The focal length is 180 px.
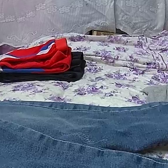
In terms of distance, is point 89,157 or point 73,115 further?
point 73,115

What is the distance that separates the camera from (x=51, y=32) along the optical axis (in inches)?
32.59

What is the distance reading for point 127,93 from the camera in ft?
1.302

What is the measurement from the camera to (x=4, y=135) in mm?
188

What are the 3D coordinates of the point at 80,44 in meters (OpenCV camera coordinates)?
(-0.013, -0.167, 0.743)

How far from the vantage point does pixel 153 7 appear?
790 millimetres

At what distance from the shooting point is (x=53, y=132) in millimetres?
222

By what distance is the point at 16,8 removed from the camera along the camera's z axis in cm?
80.7

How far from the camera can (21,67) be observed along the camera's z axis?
19.43 inches

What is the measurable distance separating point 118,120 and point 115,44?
554 mm

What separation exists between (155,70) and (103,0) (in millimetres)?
394

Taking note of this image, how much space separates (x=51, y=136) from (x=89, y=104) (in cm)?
14.1

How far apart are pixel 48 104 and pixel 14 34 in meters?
0.678

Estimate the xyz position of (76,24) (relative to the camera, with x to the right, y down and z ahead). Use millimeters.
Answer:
(-33, -278, 802)

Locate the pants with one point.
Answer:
(58,161)

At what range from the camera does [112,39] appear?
775mm

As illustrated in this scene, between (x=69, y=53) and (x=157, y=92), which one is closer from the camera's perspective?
(x=157, y=92)

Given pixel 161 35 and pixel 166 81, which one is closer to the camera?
pixel 166 81
